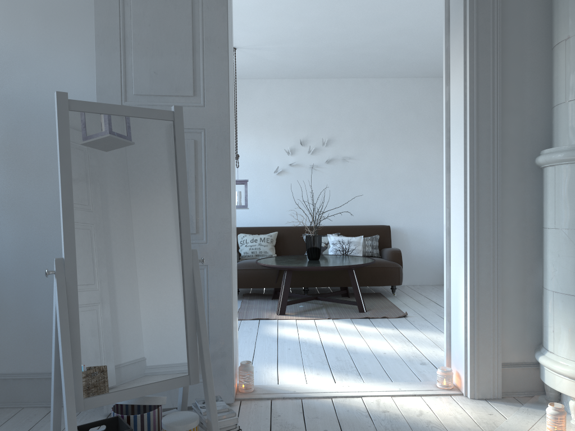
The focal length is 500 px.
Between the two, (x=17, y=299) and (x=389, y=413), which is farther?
(x=17, y=299)

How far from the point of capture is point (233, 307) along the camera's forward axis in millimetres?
2794

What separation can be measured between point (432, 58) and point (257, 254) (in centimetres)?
315

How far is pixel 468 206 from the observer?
2724 millimetres

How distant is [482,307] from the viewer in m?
2.73

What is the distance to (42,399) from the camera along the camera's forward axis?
2730 millimetres

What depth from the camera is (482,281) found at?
272 centimetres

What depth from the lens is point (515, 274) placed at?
9.12ft

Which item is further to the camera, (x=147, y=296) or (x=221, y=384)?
(x=221, y=384)

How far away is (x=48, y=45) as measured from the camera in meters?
2.69

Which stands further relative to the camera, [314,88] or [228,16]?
[314,88]

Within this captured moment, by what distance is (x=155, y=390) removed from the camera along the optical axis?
191 cm

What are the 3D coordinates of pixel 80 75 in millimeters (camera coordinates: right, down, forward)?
(-1124, -809, 2698)

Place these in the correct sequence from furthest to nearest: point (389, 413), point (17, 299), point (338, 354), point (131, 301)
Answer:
point (338, 354) → point (17, 299) → point (389, 413) → point (131, 301)

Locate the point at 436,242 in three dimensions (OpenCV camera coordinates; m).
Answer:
(2.03, 0.24, 6.78)

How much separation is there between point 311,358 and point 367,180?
3.68 m

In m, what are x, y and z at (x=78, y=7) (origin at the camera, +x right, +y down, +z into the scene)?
(-1.13, -1.18, 2.69)

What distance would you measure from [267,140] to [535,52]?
14.0ft

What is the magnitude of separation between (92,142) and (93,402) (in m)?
0.95

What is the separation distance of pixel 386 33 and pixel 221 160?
10.3ft

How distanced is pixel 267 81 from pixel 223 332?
472 cm

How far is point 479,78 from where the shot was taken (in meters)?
2.69

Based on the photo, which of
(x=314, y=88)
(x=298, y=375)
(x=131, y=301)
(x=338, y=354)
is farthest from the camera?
(x=314, y=88)
